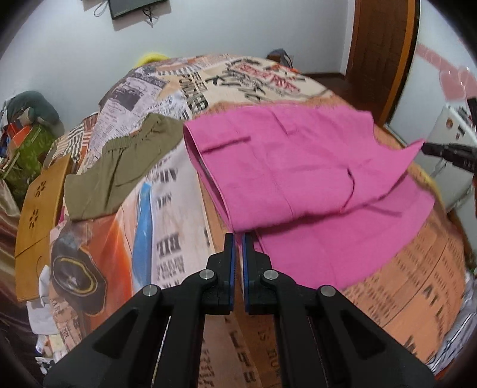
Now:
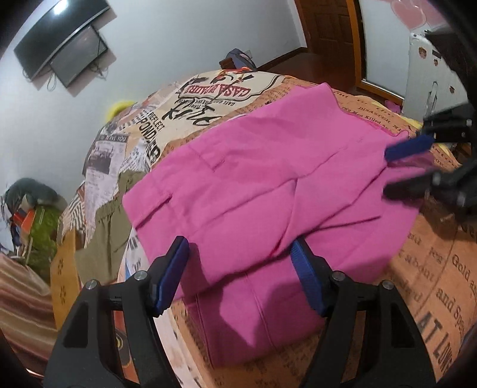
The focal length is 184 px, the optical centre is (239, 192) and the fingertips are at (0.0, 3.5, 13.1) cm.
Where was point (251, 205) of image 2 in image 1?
[322, 171]
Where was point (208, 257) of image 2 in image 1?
[291, 195]
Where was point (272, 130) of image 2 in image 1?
[328, 128]
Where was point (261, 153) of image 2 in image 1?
[322, 140]
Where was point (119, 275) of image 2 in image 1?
[120, 211]
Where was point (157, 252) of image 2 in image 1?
[229, 179]
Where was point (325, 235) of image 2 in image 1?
[368, 213]
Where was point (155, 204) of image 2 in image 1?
[234, 137]
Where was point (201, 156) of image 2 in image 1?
[278, 120]
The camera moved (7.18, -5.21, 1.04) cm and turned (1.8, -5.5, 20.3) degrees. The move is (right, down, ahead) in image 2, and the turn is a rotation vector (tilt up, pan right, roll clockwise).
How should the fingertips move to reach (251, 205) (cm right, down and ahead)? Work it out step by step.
Same point in image 1: (322, 171)
Lens distortion: too large to triangulate
Estimated depth ~ 13.8 cm
Right of the camera = (x - centre x) * depth / focal length = (251 - 239) * 13.8 / 184 = 0.9 cm
Down from the camera = (y - centre y) * depth / focal length = (205 - 192) * 13.8 / 184 = 1.0 cm
From the fingertips = (right, down, depth) - fingertips = (0.9, 1.0, 13.8) - (0.0, 3.5, 13.1) = (0.9, -2.5, 0.7) cm
Would the fingertips close on that exact spot? no
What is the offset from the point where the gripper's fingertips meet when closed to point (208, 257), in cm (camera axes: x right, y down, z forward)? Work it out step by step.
Same point in image 1: (291, 195)
Lens distortion: small
Without the rotation = (291, 195) rotated by (-1.8, 5.5, -20.3) degrees = (309, 179)
Parallax in x = 309 - 208 = 101 px
Pixels from centre = 309 - 239 = 70 px
Depth = (focal length * move right - pixels from centre * move ahead) / parallax = (184 * 7.18 - 70 * 1.04) / 101 = (1321.12 - 72.8) / 101 = 1248.32 / 101 = 12.4 cm
Right of the camera ~ -2.2 cm
Down from the camera ~ 4.6 cm
From the fingertips = (right, down, depth) - fingertips = (-2.2, 4.6, 12.4) - (0.0, 3.5, 13.1) = (-2.2, 1.1, -0.7) cm
Would the fingertips close on that exact spot? maybe
